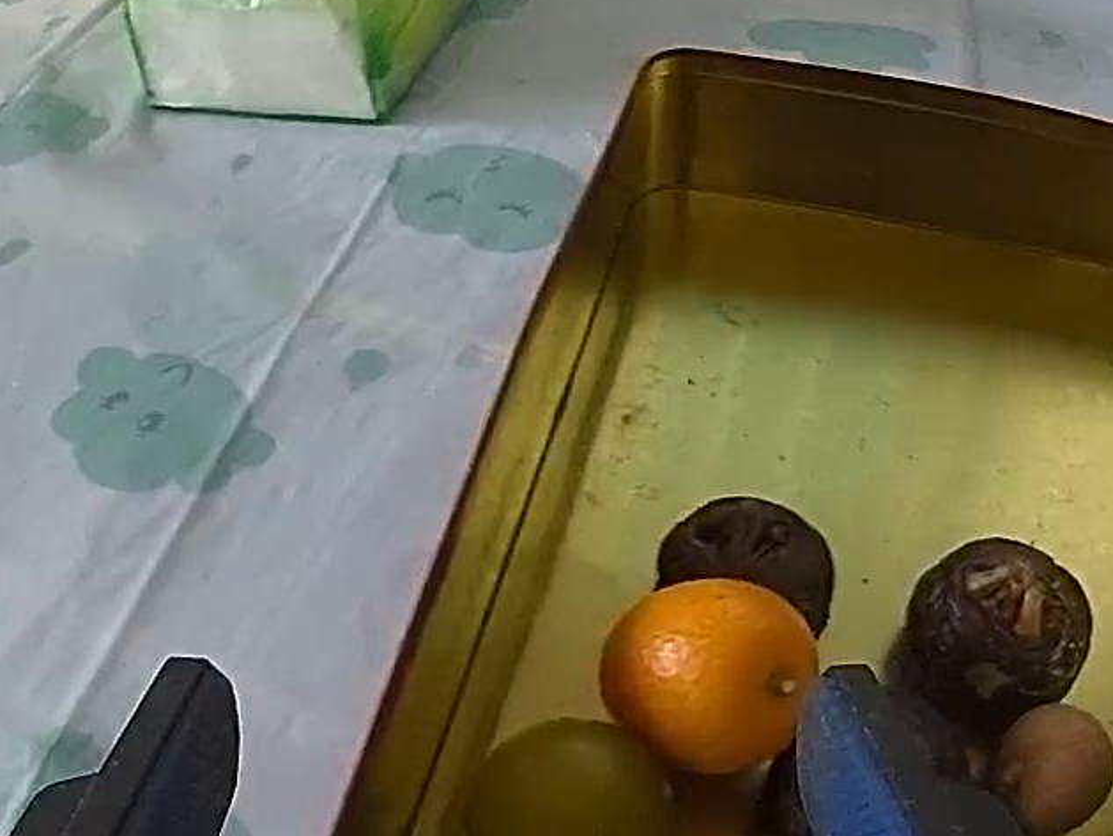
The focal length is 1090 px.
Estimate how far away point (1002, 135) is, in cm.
26.6
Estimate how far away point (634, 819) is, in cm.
16.9
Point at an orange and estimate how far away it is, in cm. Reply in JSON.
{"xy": [708, 668], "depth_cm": 17.2}
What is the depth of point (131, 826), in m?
0.09
